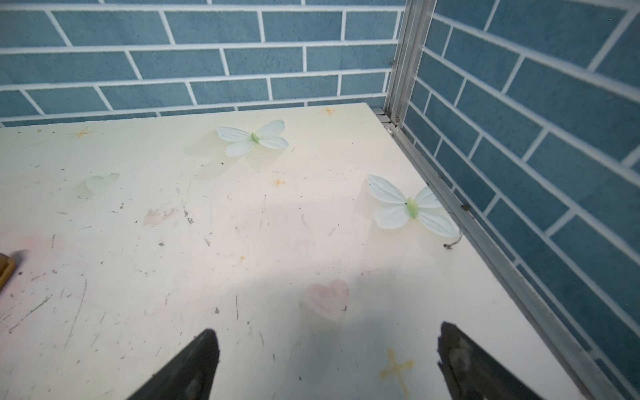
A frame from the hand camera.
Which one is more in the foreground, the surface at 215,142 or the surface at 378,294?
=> surface at 378,294
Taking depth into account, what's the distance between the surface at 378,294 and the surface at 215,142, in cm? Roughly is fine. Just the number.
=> 29
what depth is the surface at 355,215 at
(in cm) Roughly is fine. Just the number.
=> 25
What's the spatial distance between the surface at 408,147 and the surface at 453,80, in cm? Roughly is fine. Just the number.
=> 10
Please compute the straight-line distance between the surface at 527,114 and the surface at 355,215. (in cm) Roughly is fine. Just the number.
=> 21
